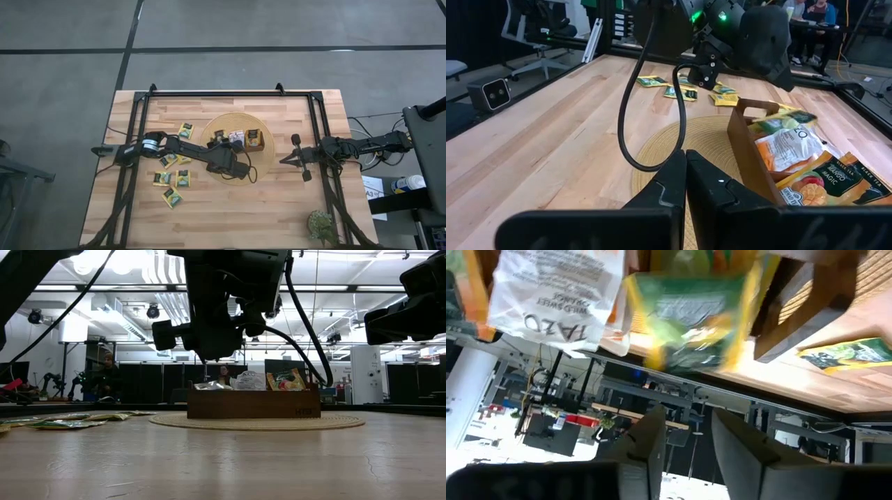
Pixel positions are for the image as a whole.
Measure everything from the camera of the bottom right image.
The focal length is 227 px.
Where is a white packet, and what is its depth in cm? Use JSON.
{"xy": [557, 295], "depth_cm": 10.5}
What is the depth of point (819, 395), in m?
0.377
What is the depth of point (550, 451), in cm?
281.4
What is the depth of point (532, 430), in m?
2.797
